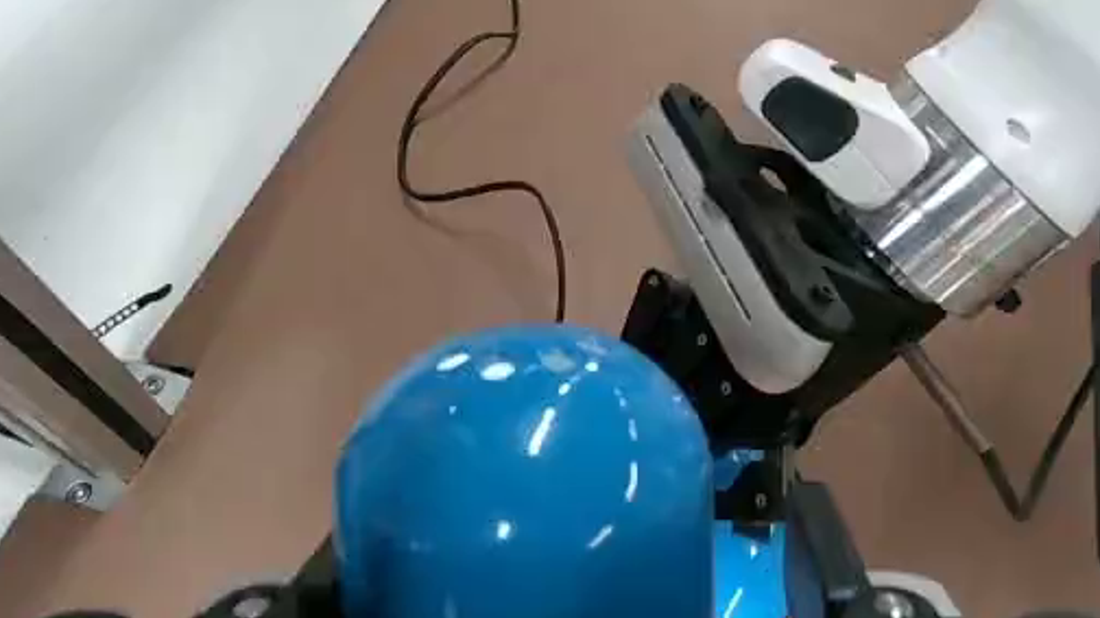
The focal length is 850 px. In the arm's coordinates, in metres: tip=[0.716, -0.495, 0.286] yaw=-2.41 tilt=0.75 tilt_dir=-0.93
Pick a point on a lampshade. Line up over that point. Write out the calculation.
Lampshade: at (520, 509)
Where the gripper would land: (605, 509)
Offset right in the picture ≈ -0.011 m
Offset up in the picture ≈ -0.017 m
Picture right, in the arm's axes = (cos(yaw), sin(yaw)) = (cos(-2.41), sin(-2.41)) = (-0.744, -0.668)
Picture up, in the arm's axes = (-sin(yaw), cos(yaw)) = (0.668, -0.744)
Move = offset right × picture right + offset up × picture up = -0.011 × (-0.744, -0.668) + (-0.017) × (0.668, -0.744) = (-0.003, 0.020) m
Goal = tip + move = (0.716, -0.495) + (-0.003, 0.020) = (0.713, -0.475) m
Distance to move = √((-0.003)² + 0.020²) = 0.02022 m
Lined up already (within 0.02 m)? 0.02022 ≥ 0.02, so no
